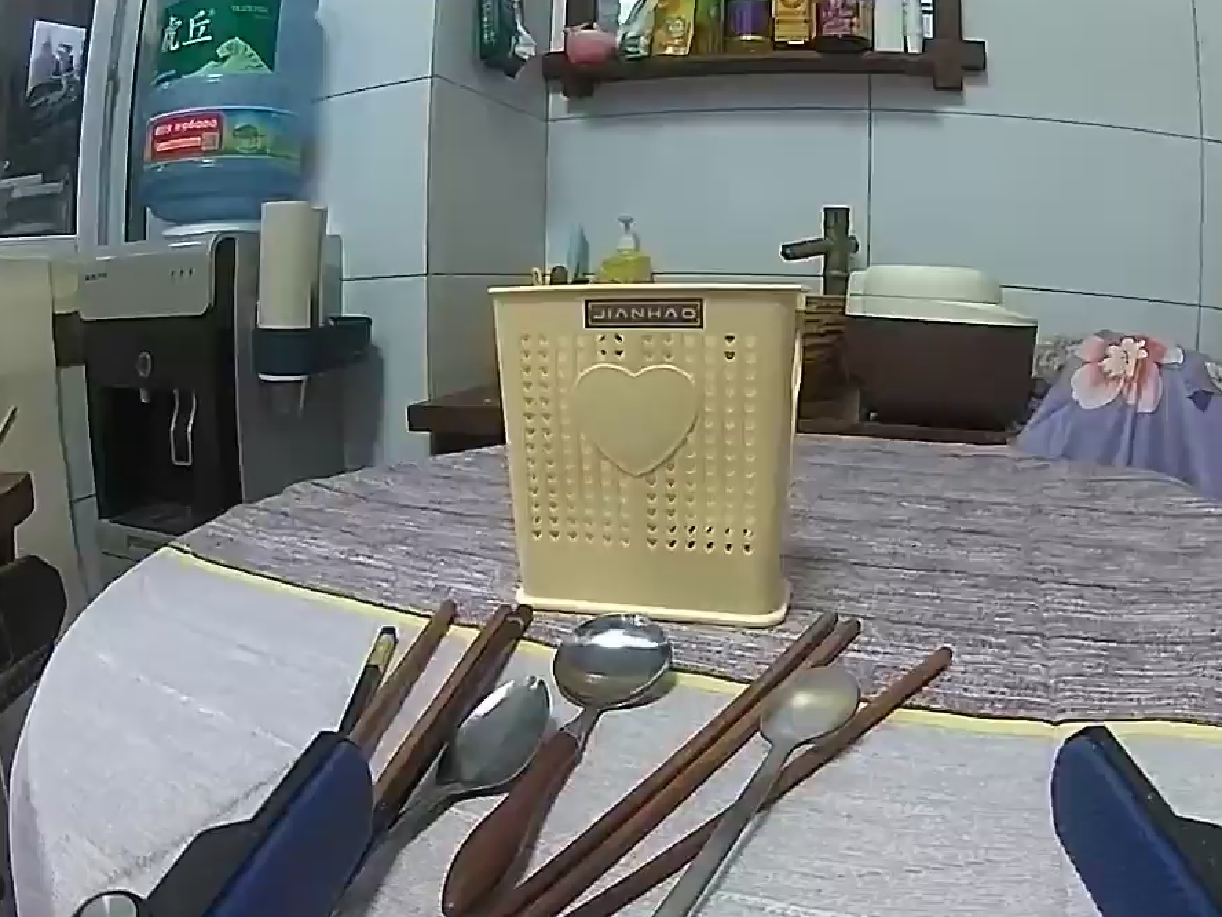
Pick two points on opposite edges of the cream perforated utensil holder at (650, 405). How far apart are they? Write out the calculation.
Physical span ≈ 13.0 cm
Edge pixels: (508, 448), (790, 456)
Span in pixels = √((790 − 508)² + (456 − 448)²) = 282 px
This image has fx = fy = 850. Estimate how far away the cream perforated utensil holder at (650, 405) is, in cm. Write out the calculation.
Distance from the camera = focal length × physical span / span in pixels = 850 × 13.0 / 282 = 39.2 cm
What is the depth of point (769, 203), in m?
1.401
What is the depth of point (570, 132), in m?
1.449
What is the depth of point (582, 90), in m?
1.422
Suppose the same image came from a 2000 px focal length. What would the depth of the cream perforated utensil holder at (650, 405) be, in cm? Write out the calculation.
Distance from the camera = focal length × physical span / span in pixels = 2000 × 13.0 / 282 = 92.2 cm
